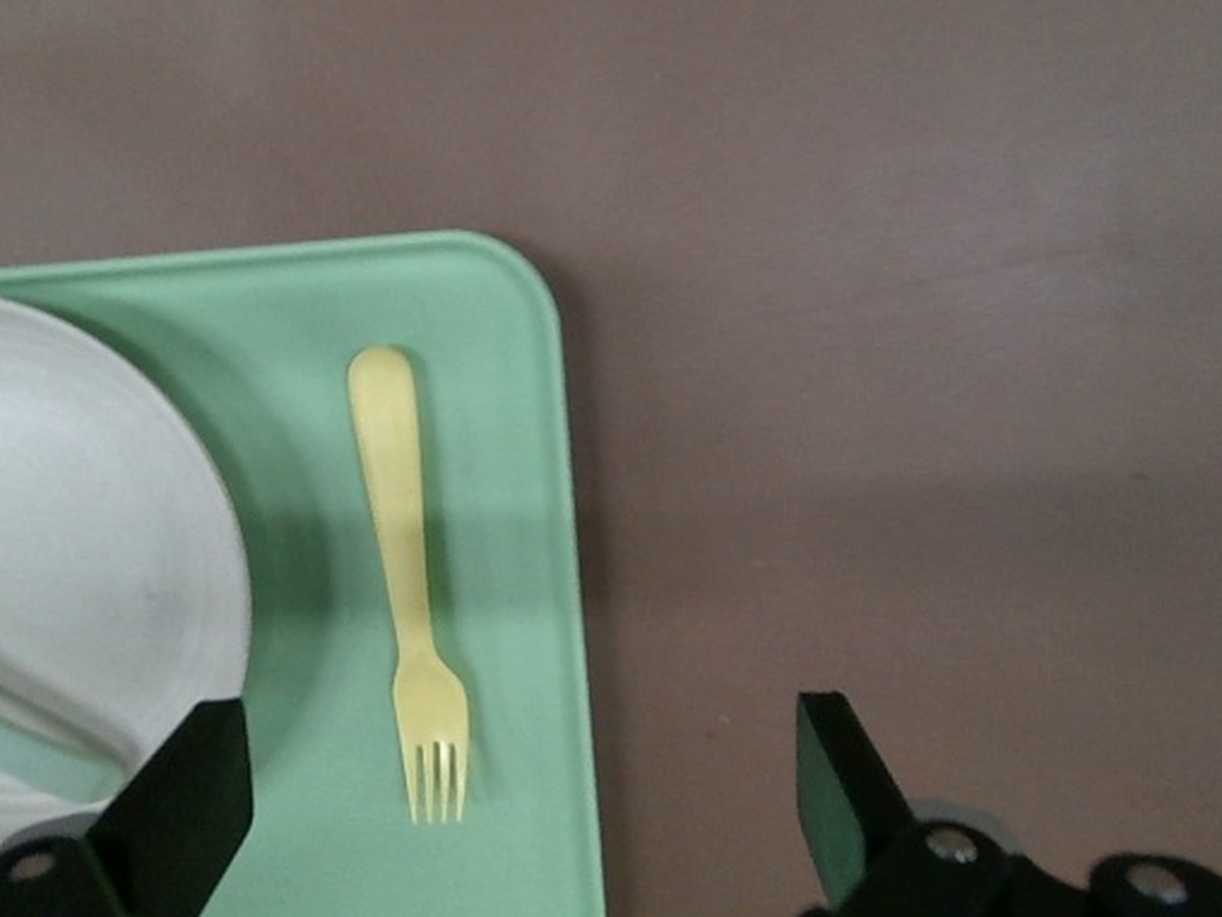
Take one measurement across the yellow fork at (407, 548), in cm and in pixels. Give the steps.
Physical span: about 16.3 cm
Endpoints: (379, 347), (447, 821)
Span in the image = sqrt((447 - 379)^2 + (821 - 347)^2) = 479 px
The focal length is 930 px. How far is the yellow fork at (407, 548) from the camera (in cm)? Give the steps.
Distance = focal length * physical span / span in the image = 930 * 16.3 / 479 = 31.6 cm
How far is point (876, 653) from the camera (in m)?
0.304
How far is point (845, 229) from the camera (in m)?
0.291
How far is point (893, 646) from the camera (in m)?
0.303
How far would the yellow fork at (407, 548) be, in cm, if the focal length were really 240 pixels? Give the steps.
Distance = focal length * physical span / span in the image = 240 * 16.3 / 479 = 8.2 cm
